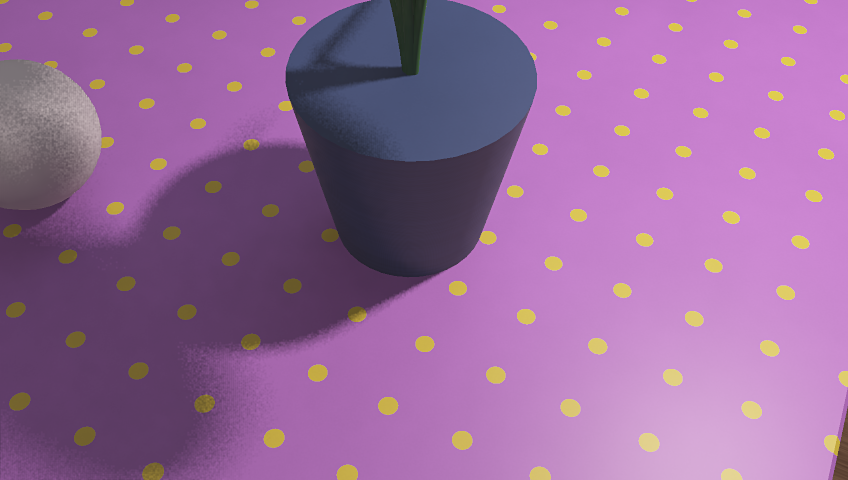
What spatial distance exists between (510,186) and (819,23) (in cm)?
23.2

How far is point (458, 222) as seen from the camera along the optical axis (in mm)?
353

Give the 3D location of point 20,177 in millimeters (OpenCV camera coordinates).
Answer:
(-169, -26, 364)

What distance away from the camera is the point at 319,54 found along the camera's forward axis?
0.343 meters

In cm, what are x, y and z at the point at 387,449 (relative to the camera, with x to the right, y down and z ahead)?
(-1.4, 8.0, 33.2)

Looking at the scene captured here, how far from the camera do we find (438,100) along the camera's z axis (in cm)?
32.7

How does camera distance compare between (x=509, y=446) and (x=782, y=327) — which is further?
(x=782, y=327)

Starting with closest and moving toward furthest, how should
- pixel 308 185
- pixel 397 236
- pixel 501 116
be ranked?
1. pixel 501 116
2. pixel 397 236
3. pixel 308 185

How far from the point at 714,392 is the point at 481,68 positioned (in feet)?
0.527

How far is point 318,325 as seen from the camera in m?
0.367

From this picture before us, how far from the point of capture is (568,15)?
50.7 centimetres

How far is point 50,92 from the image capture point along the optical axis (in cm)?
36.8

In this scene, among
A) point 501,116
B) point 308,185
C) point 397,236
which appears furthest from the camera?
point 308,185

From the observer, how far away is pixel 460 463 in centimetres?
32.9

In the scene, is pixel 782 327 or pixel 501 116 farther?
pixel 782 327

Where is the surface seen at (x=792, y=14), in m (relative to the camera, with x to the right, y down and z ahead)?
(0.218, -0.133, 0.512)

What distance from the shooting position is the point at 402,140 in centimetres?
31.3

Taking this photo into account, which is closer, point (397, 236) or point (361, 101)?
point (361, 101)

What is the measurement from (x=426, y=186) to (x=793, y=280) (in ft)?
0.594

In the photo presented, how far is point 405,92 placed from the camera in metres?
0.329

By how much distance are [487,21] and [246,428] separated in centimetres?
19.0

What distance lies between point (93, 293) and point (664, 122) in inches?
11.46

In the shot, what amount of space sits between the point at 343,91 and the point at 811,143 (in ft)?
0.839
